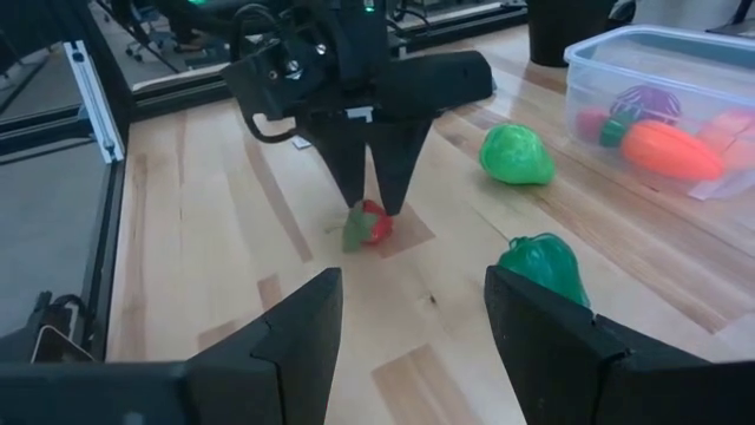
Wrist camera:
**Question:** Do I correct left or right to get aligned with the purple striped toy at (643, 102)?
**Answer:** right

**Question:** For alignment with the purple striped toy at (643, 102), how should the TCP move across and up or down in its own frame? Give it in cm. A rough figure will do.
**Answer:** 19 centimetres to the right, then 3 centimetres up

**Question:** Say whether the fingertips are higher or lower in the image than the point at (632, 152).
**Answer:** lower

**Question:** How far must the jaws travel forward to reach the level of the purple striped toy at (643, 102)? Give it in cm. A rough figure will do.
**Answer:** 21 centimetres

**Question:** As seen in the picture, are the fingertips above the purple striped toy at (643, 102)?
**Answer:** no

